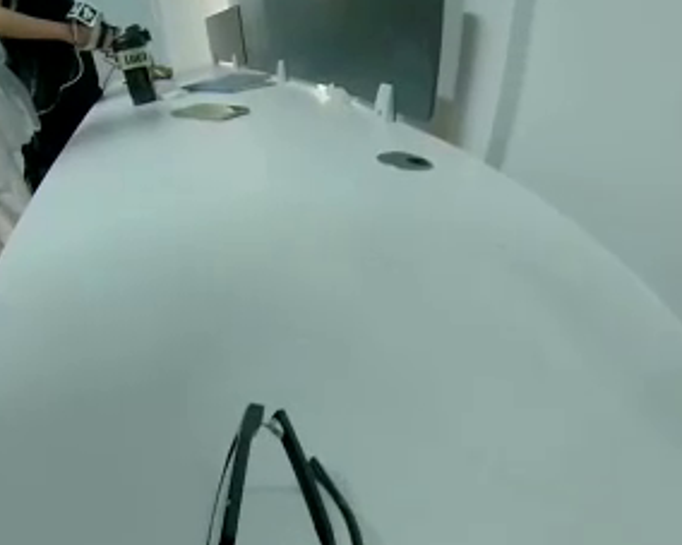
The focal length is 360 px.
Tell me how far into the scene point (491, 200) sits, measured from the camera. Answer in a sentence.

From where the picture was taken, point (491, 200) is about 40.0 cm away.

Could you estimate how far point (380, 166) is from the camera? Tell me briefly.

Point (380, 166) lies at roughly 44.3 cm from the camera.

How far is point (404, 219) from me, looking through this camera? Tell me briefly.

Measured from the camera, point (404, 219) is 33.7 cm away.

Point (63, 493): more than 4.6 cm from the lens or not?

yes

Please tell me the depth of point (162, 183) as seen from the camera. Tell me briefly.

Measured from the camera, point (162, 183) is 39.6 cm away.

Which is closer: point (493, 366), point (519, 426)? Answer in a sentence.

When point (493, 366) and point (519, 426) are compared by distance to the camera, the closer is point (519, 426).

